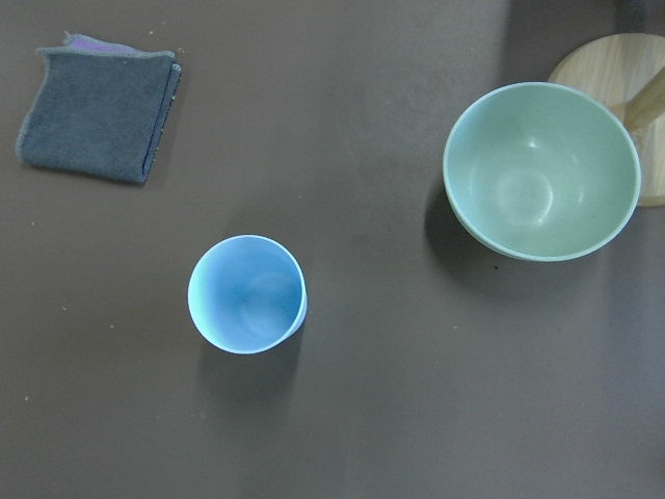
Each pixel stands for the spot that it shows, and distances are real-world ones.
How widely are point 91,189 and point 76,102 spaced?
0.084 meters

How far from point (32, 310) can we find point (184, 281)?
133 millimetres

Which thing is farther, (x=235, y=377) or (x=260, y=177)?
(x=260, y=177)

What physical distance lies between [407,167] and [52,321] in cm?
32.6

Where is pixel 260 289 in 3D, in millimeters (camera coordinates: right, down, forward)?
(-60, 34, 393)

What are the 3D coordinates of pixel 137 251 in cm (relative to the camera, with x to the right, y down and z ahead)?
(-16.8, 0.3, 41.1)

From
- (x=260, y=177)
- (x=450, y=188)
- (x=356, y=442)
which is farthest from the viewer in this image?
(x=260, y=177)

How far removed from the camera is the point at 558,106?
1.178ft

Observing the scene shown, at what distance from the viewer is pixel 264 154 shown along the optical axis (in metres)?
0.421

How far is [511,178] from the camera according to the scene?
0.391m

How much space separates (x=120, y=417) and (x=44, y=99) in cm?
29.4

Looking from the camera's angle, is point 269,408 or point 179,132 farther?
point 179,132

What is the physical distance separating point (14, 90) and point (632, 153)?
21.02 inches

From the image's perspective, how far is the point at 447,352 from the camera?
0.371 m

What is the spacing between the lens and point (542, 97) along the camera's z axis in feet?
1.171

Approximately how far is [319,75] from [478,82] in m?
0.140

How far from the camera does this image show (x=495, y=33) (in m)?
0.428

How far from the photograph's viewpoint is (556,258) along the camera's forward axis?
322 mm

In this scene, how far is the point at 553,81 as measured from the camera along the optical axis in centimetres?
40.5

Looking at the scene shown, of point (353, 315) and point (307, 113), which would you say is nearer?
point (353, 315)

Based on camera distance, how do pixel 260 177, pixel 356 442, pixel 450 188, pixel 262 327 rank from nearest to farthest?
pixel 450 188, pixel 356 442, pixel 262 327, pixel 260 177

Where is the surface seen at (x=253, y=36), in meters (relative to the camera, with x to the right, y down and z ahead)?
(-0.075, -0.197, 0.448)

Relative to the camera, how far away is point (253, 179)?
417mm
